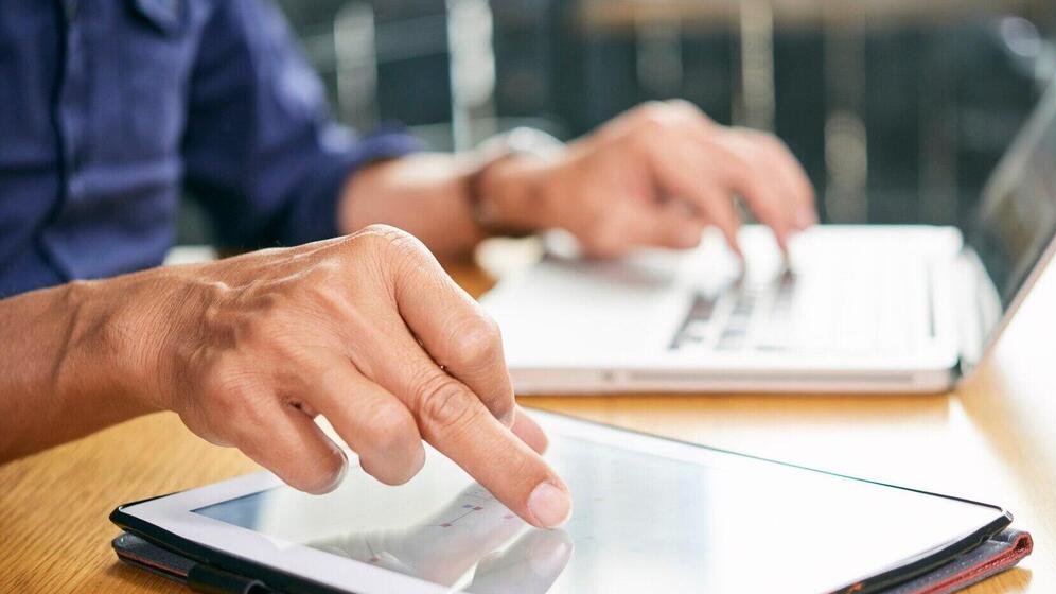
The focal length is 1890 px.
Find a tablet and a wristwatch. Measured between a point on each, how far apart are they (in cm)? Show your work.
Tablet: at (596, 570), depth ≈ 55.1 cm
Wristwatch: at (496, 157), depth ≈ 103.6 cm
Offset across the image ≈ 19.2 cm
Depth offset = 103.6 - 55.1 = 48.5 cm
Distance = sqrt(offset across the image^2 + depth offset^2) = sqrt(19.2^2 + 48.5^2) = 52.2 cm
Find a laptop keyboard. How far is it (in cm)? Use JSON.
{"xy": [819, 312], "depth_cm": 83.0}
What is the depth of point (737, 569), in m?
0.55
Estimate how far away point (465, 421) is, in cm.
58.4
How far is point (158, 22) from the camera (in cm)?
100.2
